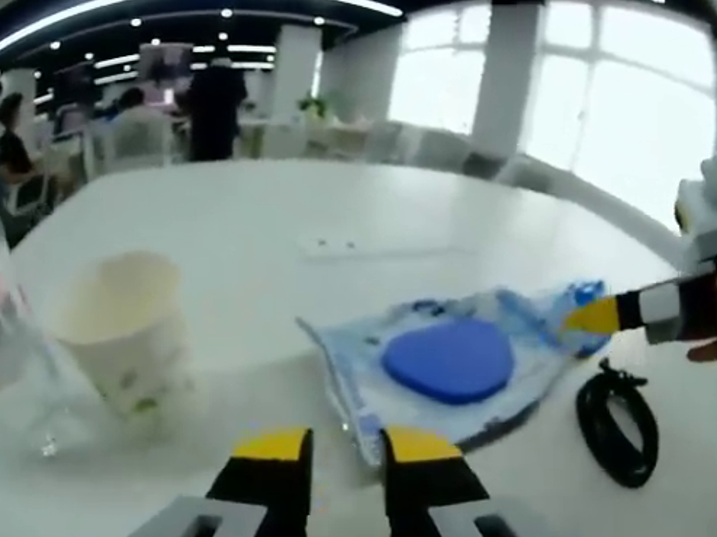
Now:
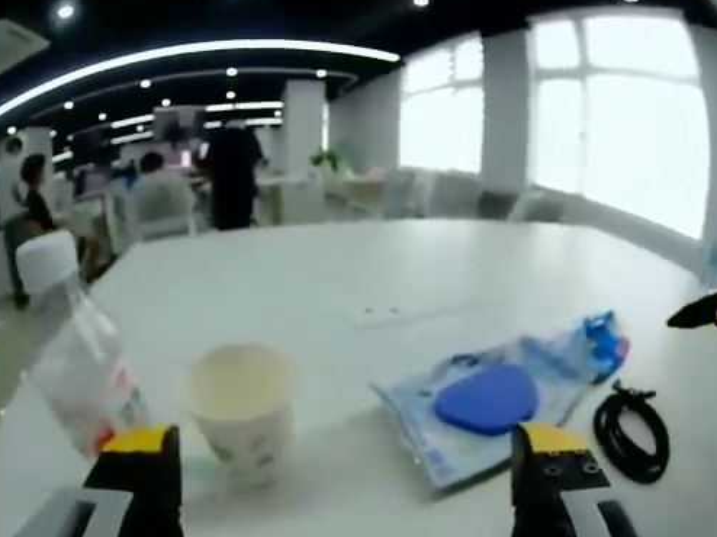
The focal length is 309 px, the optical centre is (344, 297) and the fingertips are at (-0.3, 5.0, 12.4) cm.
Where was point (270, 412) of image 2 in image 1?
[132, 333]
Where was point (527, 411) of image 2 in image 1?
[501, 378]
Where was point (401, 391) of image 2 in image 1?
[343, 334]
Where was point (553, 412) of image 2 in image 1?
[532, 383]
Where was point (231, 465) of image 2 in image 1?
[111, 407]
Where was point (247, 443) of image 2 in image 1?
[117, 377]
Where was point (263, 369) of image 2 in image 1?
[149, 282]
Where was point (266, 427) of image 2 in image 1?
[138, 358]
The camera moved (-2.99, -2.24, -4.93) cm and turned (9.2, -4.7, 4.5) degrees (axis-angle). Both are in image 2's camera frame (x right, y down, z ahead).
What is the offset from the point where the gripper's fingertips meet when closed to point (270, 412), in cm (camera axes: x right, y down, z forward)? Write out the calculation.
Same point in image 1: (132, 333)
Lens distortion: too large to triangulate
Depth ≈ 14.4 cm
Right of the camera ≈ -3.7 cm
Down from the camera ≈ 5.7 cm
From the fingertips = (right, down, depth) − fingertips = (-3.7, 5.7, 14.4) − (-0.3, 5.0, 12.4) = (-3.4, 0.7, 2.0) cm
Between the fingers? no
